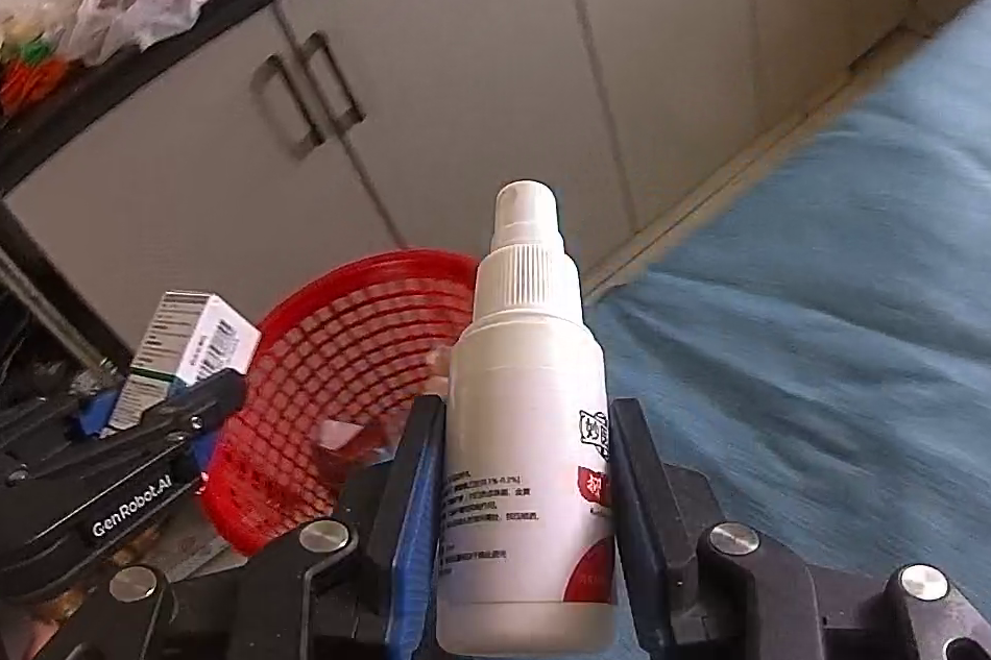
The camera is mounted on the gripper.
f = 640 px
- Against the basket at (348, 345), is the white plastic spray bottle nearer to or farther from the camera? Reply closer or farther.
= closer
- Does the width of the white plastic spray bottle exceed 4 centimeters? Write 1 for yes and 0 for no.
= 0
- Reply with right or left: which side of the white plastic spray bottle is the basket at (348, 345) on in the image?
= left
